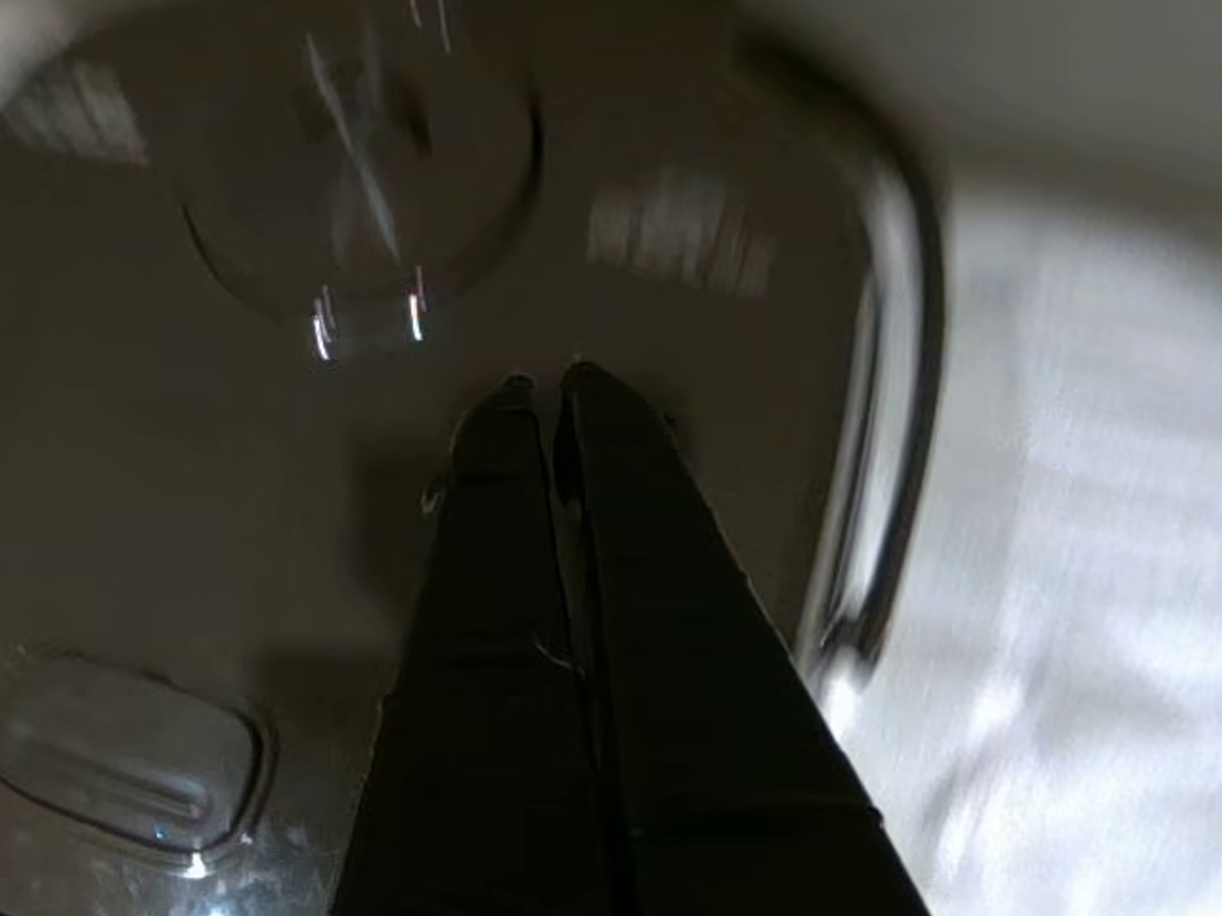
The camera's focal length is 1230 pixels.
> Does the oval release button exceed the width that fits between gripper fingers opened to 0.8 inches?
yes
> Versus the steam vent, is the lid further right or further left in the image?
left
> how far and which way, in camera directions (left/right, up/down, forward/back), is the oval release button at pixel [130, 754] from the lid at pixel [102, 446]?
right by 0.5 inches, down by 2.4 inches and back by 1.1 inches
> Which way, up or down in the image, would the oval release button have to slide to end up at the steam vent?
up
